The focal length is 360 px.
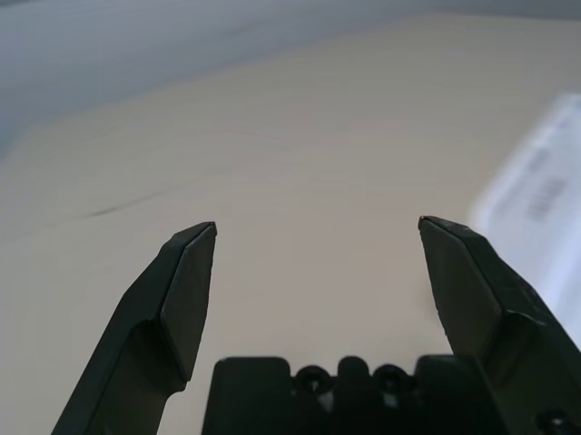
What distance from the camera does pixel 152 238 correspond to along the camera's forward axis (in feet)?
1.20

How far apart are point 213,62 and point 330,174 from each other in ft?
1.86

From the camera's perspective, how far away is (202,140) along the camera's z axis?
0.57 metres

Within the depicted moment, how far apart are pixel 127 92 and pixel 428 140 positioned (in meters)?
0.72

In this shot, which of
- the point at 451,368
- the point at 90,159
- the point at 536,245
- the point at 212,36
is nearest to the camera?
the point at 451,368

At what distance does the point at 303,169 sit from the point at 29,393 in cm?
32.5

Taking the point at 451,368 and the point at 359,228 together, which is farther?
the point at 359,228

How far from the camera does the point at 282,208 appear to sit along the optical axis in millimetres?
371

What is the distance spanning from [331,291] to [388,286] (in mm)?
41

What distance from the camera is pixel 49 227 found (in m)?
0.42

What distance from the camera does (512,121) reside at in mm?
438

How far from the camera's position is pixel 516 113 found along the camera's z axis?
1.485 feet

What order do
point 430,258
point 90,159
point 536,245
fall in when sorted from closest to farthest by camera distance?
point 430,258 → point 536,245 → point 90,159

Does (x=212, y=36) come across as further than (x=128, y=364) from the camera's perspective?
Yes

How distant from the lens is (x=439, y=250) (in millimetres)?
108

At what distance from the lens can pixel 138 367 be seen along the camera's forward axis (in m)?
0.08

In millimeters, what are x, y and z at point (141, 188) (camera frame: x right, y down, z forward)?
(-195, -39, 466)

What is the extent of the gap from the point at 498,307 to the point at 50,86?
3.218ft

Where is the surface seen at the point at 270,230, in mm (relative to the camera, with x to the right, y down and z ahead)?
(-20, 11, 343)

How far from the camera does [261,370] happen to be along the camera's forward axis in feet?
0.22

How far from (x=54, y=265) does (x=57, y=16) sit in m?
0.65

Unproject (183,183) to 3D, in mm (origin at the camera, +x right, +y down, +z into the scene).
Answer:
(-136, -45, 457)

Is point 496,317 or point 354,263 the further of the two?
point 354,263
